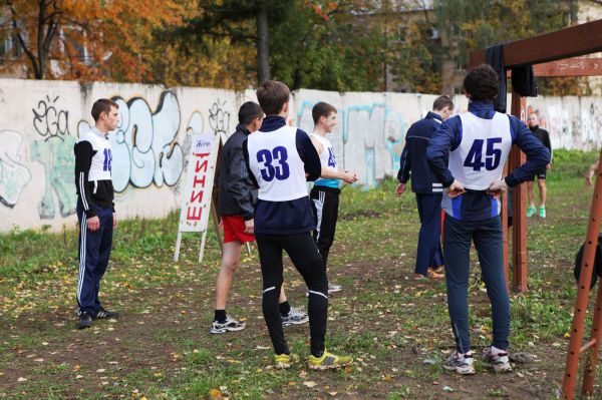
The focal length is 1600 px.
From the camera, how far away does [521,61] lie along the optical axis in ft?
46.2

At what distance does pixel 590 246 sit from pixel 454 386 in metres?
1.73

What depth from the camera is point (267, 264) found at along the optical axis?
37.7ft

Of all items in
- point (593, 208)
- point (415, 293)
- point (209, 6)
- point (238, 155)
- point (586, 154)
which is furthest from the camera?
point (586, 154)

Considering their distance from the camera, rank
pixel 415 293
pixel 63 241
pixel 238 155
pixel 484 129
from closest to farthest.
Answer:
pixel 484 129 → pixel 238 155 → pixel 415 293 → pixel 63 241

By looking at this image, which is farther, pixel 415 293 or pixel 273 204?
pixel 415 293

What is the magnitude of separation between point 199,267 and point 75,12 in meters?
26.4

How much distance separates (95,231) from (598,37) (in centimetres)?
556

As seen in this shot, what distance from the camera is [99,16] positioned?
46812 millimetres

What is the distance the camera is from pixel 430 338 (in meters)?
12.8

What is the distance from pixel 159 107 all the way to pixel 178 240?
7910mm

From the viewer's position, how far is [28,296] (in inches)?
706

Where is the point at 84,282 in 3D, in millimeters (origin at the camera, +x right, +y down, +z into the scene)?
(-2037, 775, 15062)

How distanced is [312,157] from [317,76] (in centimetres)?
5712

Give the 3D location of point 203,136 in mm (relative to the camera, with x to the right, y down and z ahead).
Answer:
(-1384, -894, 22609)

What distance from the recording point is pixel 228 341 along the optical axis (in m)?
13.3

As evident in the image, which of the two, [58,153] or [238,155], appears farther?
[58,153]

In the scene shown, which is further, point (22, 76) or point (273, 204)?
point (22, 76)

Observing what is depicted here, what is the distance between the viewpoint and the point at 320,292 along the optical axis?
11.2 m

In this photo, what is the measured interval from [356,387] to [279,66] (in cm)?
5424

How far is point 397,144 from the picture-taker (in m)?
43.8

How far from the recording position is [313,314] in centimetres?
1123

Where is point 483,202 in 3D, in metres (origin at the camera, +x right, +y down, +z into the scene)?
(1.23, 0.01, 10.77)
